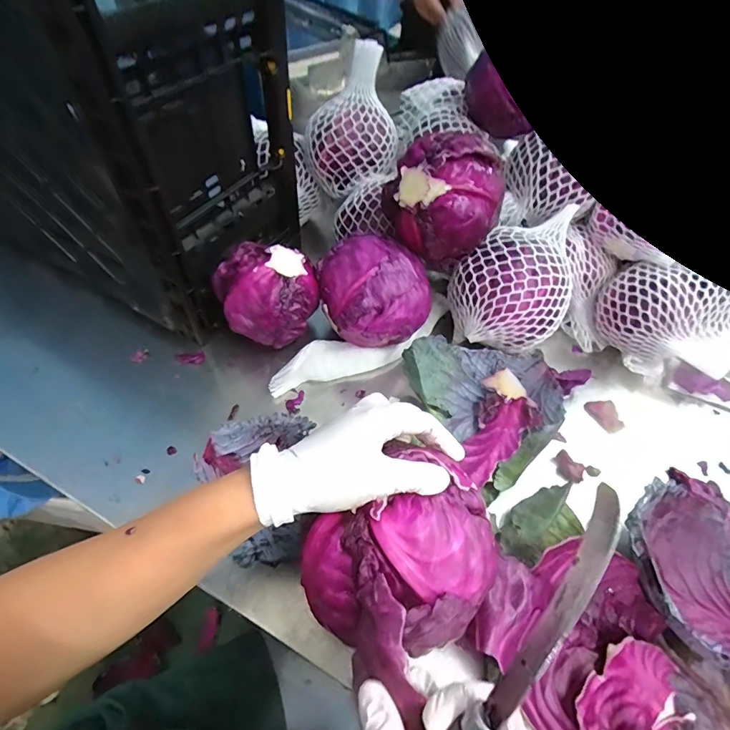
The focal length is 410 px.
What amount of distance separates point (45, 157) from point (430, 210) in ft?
1.256

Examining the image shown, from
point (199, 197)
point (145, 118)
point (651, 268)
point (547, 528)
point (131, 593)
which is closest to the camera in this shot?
point (131, 593)

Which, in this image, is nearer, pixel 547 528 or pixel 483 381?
pixel 547 528

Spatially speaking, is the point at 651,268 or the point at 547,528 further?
the point at 651,268

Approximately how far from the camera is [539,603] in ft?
1.042

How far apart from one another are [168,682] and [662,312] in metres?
0.693

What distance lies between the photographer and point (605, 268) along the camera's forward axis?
1.665 feet

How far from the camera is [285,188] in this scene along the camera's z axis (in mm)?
513

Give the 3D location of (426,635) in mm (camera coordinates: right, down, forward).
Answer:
(36, 161, 243)

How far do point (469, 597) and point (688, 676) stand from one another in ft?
0.734

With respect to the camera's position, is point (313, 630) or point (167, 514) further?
point (313, 630)

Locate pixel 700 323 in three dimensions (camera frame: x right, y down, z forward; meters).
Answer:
(0.387, -0.048, 0.473)

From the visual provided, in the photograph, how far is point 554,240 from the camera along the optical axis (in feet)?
1.537

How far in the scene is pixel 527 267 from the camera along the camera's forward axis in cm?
43.0

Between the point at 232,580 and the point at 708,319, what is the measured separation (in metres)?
0.580

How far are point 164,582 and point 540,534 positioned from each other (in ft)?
1.006

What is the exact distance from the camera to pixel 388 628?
0.217m

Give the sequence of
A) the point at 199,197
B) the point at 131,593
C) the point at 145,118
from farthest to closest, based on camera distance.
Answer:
the point at 199,197
the point at 145,118
the point at 131,593

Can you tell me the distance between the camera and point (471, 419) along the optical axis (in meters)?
0.457

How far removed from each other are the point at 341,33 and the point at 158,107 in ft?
1.806

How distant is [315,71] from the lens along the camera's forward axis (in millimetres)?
722

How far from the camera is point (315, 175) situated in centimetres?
57.3

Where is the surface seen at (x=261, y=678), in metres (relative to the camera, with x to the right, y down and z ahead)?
(-0.115, 0.348, 0.455)
